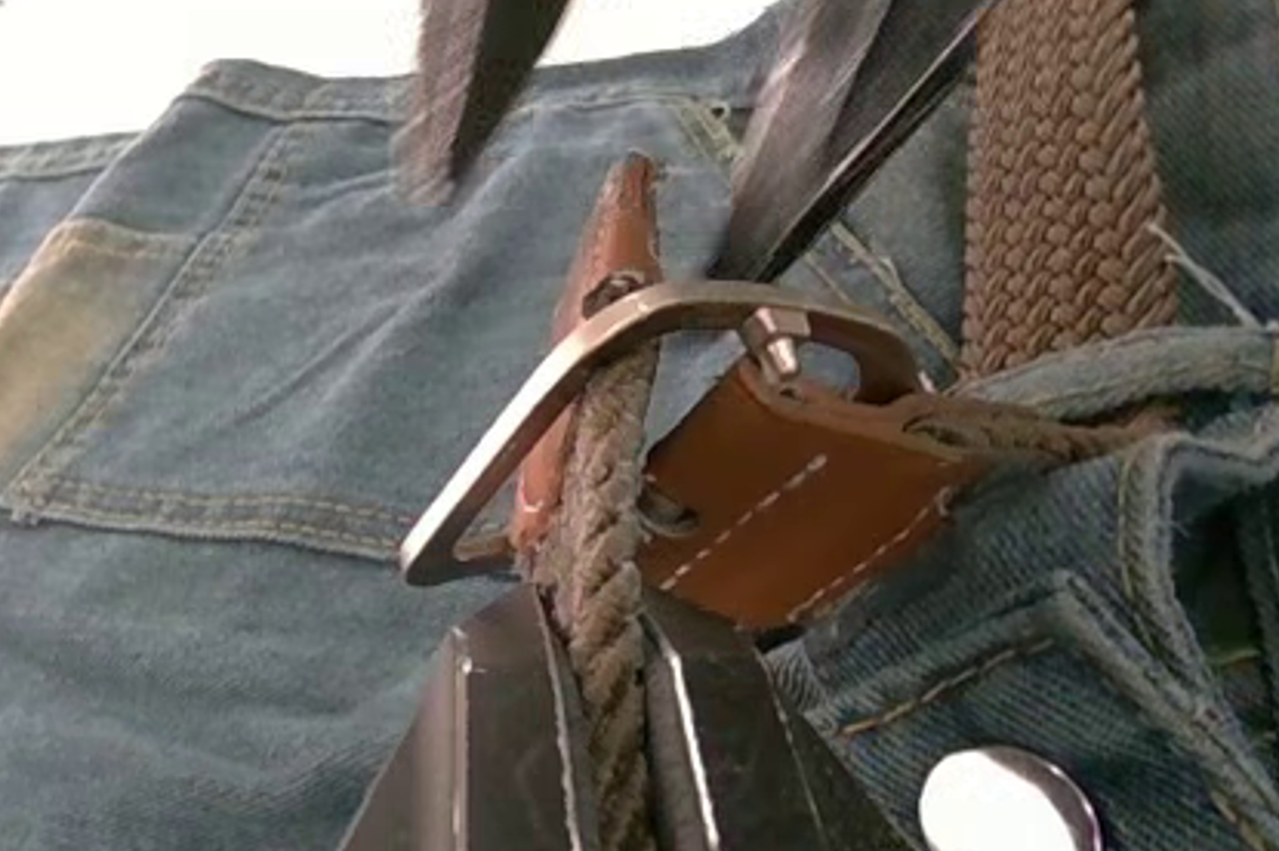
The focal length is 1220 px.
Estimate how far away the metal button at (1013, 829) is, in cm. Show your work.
Real span ~ 1.6 cm
Edge pixels: (923, 829), (1098, 829)
Span in the image = 1098 - 923 = 175 px
Depth = focal length * real span / span in the image = 1220 * 1.6 / 175 = 11.2 cm
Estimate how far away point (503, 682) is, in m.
0.07
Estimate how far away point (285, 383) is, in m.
0.27
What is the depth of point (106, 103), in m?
0.43
